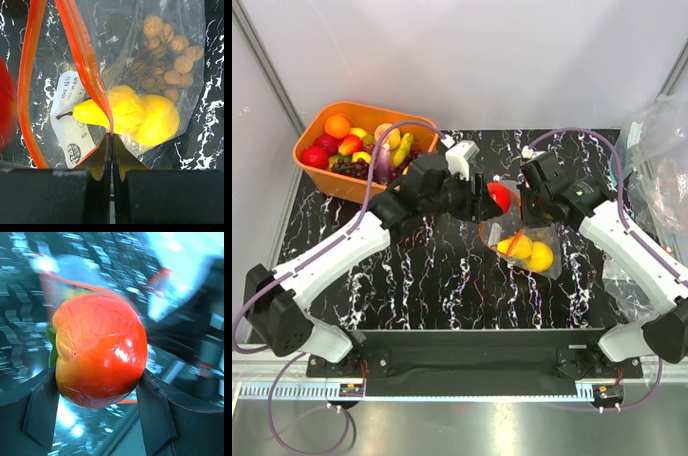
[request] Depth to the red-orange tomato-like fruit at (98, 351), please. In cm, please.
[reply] Depth: 10.2 cm.
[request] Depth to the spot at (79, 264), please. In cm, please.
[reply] Depth: 44.7 cm.
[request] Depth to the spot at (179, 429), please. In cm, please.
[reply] Depth: 6.3 cm.
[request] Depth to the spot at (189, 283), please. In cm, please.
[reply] Depth: 66.6 cm.
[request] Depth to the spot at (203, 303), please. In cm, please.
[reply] Depth: 17.4 cm.
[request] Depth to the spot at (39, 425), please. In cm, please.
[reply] Depth: 8.8 cm.
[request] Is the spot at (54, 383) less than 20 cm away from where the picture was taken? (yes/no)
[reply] yes
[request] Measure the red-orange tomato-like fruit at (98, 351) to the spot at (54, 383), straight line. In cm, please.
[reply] Close to 3.9 cm.
